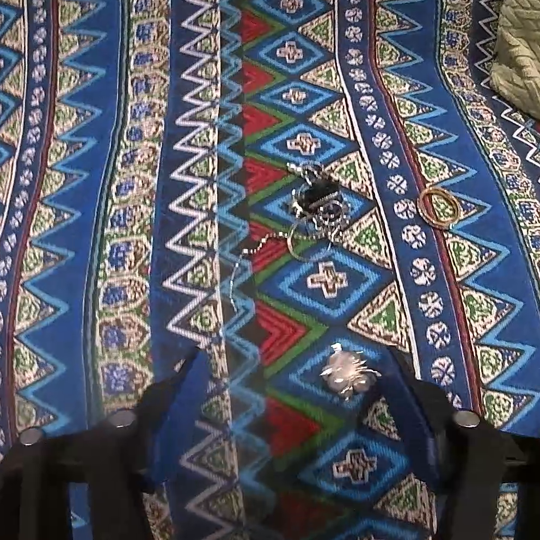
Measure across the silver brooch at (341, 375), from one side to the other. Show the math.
Physical span ≈ 1.7 cm
Opposite edges: (329, 388), (360, 356)
Span in pixels = √((360 - 329)² + (388 - 356)²) = 45 px
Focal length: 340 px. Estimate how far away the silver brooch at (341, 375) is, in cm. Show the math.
Distance = focal length · physical span / span in pixels = 340 · 1.7 / 45 = 12.8 cm
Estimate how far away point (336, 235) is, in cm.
13.8
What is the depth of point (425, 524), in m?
0.095
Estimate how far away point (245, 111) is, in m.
0.163
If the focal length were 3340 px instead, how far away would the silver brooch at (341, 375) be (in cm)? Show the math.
Distance = focal length · physical span / span in pixels = 3340 · 1.7 / 45 = 126.2 cm
